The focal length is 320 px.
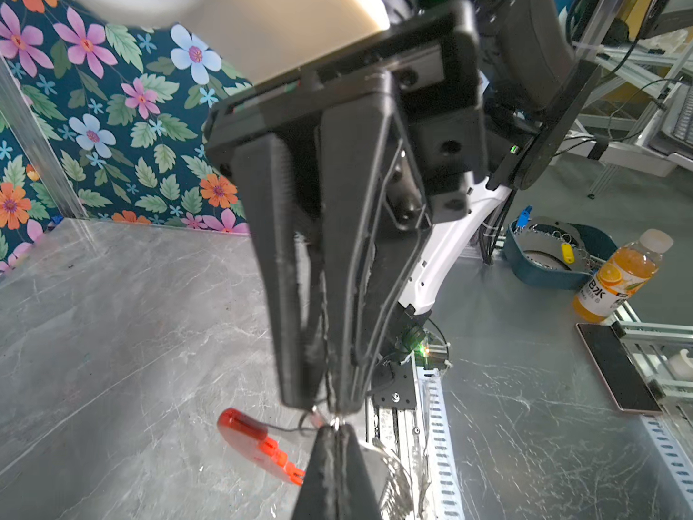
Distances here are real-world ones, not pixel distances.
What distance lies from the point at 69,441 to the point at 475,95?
2.018 feet

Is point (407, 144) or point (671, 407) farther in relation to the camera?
point (671, 407)

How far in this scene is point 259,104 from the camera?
111 millimetres

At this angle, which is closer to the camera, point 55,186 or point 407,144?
point 407,144

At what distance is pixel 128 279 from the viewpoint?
0.63 m

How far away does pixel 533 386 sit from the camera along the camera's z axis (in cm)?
56.9

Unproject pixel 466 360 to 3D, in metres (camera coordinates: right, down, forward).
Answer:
(0.218, 0.173, 0.589)

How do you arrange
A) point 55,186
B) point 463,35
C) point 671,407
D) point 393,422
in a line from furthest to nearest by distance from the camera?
point 55,186 → point 671,407 → point 393,422 → point 463,35

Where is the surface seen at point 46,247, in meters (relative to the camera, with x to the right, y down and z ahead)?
(-0.642, -0.025, 0.664)

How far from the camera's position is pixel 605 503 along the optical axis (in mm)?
463

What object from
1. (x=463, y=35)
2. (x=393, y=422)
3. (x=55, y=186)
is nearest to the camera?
(x=463, y=35)

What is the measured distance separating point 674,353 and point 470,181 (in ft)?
2.73

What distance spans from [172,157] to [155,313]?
0.33m

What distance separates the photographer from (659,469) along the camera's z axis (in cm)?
50.3

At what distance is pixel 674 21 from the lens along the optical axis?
421mm

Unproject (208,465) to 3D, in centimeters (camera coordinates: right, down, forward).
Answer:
(-19.2, 26.7, 43.6)

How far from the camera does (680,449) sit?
0.53 m

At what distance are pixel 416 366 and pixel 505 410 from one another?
0.15 meters

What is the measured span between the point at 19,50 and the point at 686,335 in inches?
54.16

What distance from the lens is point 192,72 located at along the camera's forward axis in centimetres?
58.0

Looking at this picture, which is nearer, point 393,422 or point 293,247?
point 293,247

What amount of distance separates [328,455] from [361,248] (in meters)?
0.05

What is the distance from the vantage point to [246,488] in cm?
42.5
